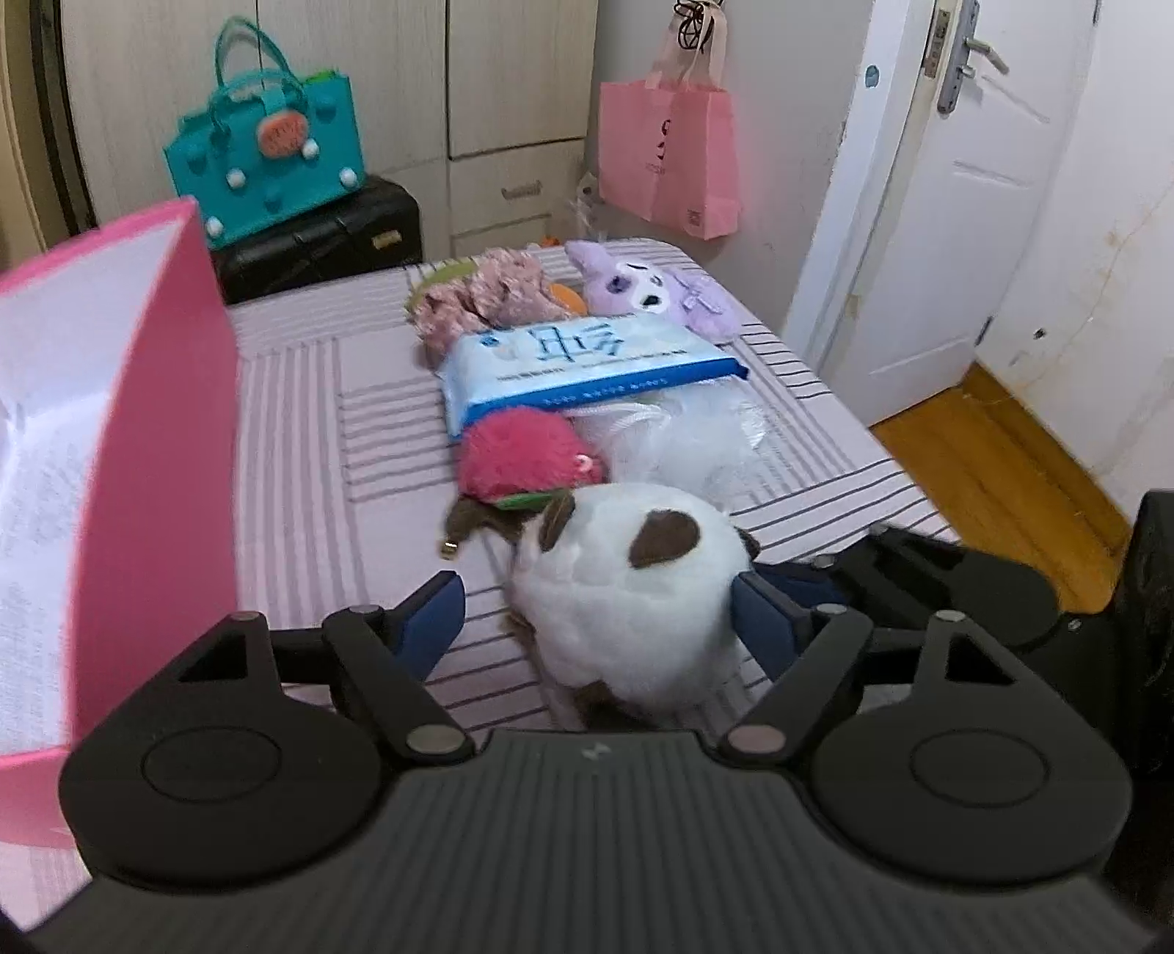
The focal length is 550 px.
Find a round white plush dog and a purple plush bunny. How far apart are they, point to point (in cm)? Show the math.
Round white plush dog: at (625, 574), depth ≈ 14.7 cm
Purple plush bunny: at (629, 286), depth ≈ 31.3 cm
Difference across the image ≈ 13.2 cm
Depth difference = 31.3 − 14.7 = 16.6 cm
Total distance = √(difference across the image² + depth difference²) = √(13.2² + 16.6²) = 21.2 cm
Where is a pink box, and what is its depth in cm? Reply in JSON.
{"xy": [140, 369], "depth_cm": 14.0}
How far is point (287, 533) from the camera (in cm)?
21.5
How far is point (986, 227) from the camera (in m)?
0.907
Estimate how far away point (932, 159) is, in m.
0.676
